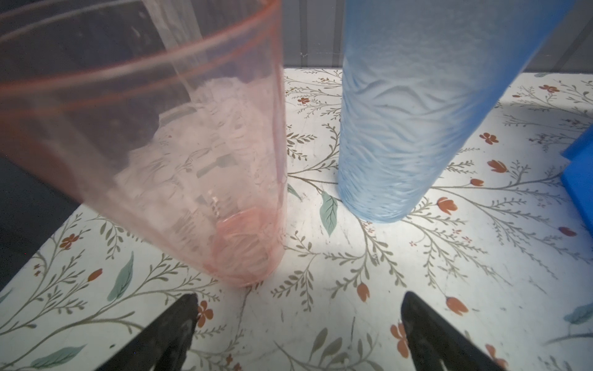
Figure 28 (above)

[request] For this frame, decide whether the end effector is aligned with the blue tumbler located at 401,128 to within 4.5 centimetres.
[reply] no
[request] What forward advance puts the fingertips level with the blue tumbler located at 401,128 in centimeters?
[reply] 3.7
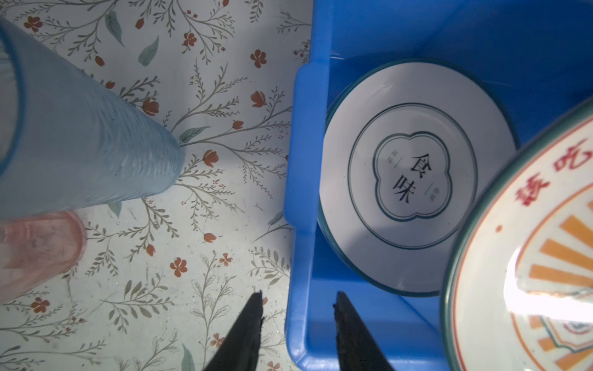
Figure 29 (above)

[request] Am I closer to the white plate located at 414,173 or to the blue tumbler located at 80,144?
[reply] blue tumbler
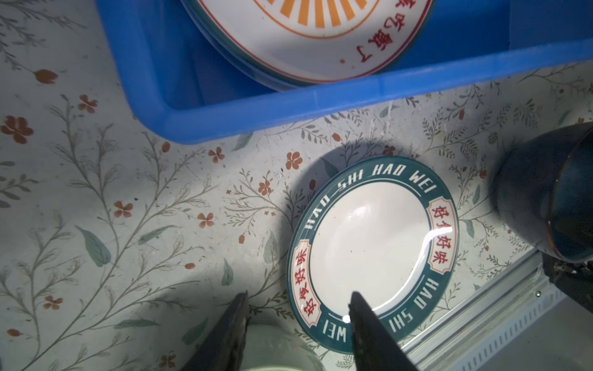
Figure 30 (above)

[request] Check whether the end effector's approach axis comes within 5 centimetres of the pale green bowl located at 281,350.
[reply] no
